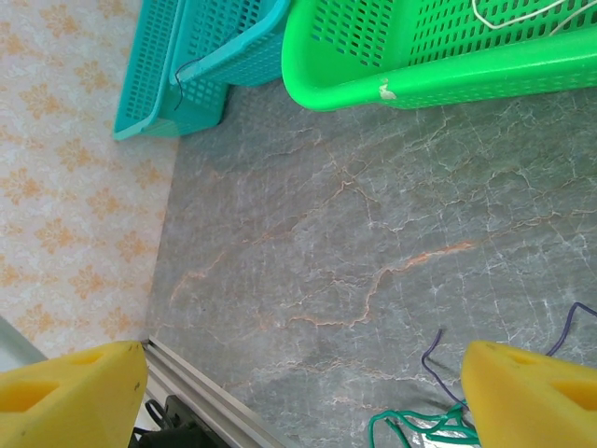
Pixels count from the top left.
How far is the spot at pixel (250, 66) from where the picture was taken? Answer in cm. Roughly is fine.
Roughly 39 cm.
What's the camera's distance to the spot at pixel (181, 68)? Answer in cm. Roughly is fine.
46 cm from the camera.
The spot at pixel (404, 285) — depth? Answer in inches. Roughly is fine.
It's about 11 in away.
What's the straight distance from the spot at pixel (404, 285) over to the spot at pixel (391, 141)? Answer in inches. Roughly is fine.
I'd say 5 in.
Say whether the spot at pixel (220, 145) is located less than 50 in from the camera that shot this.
Yes
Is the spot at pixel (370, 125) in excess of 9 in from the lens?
Yes
